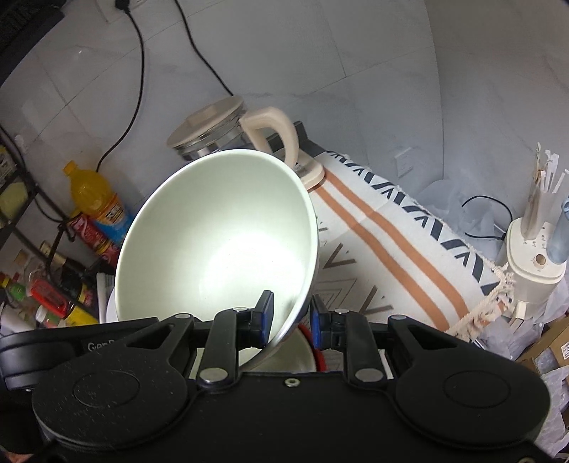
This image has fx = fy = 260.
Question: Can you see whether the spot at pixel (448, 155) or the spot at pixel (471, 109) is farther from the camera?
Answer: The spot at pixel (448, 155).

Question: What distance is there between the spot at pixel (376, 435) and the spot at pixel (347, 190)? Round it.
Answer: I get 44 centimetres.

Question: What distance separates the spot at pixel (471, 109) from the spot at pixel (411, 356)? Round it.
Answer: ~95 centimetres

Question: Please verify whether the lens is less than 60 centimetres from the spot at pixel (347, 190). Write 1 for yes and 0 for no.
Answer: 1

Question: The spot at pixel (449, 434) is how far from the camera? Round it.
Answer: It's about 3 centimetres away.

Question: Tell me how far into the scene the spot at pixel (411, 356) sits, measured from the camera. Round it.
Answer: Estimated at 6 centimetres.

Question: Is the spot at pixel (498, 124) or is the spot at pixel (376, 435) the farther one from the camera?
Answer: It would be the spot at pixel (498, 124).

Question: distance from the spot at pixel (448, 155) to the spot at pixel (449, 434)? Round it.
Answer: Around 114 centimetres, point to point.

